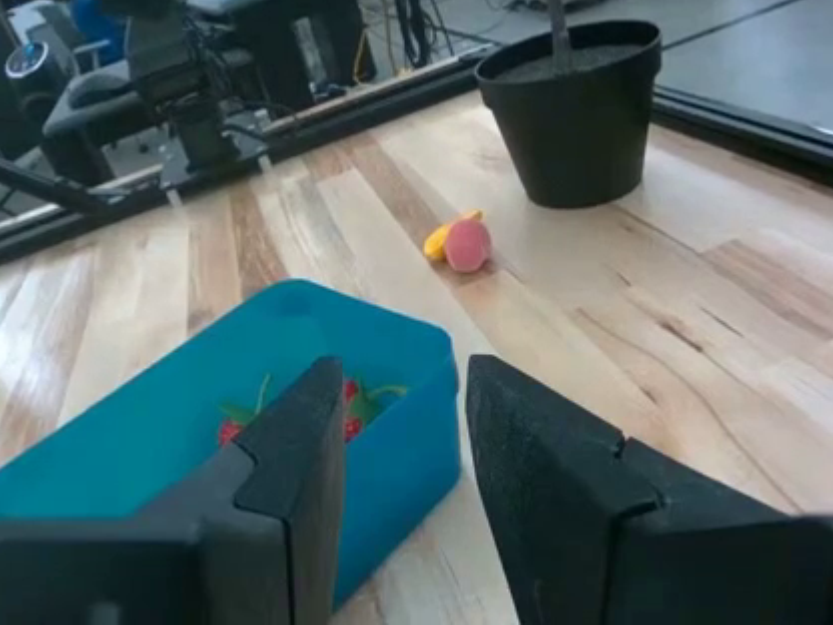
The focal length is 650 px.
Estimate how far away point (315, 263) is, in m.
0.499
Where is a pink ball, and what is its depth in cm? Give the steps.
Position in the image: (469, 243)
Endpoints: (467, 219), (467, 271)
Apparent span = 271 - 219 = 52 px
Actual span: about 3.5 cm
Depth = focal length * actual span / apparent span = 650 * 3.5 / 52 = 43.8 cm
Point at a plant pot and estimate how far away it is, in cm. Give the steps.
Position in the image: (571, 117)
Endpoints: (504, 136), (651, 99)
Apparent span = sqrt((651 - 504)^2 + (136 - 99)^2) = 152 px
Actual span: about 9.5 cm
Depth = focal length * actual span / apparent span = 650 * 9.5 / 152 = 40.6 cm
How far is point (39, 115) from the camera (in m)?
1.457
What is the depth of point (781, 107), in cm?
230.8
